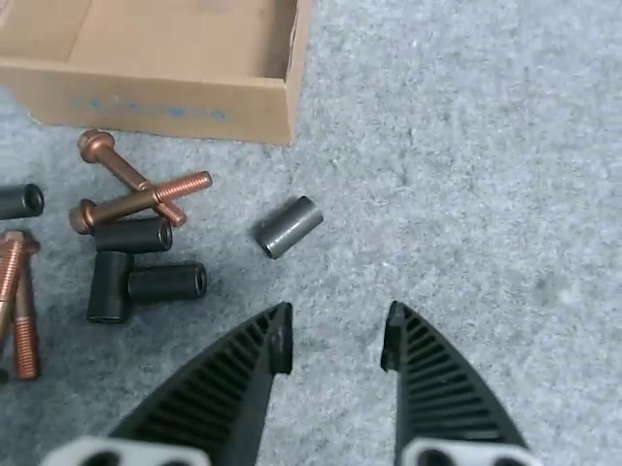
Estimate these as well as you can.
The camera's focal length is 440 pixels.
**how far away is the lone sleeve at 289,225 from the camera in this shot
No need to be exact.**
approximately 22 cm

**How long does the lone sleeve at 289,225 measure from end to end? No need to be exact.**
approximately 3 cm

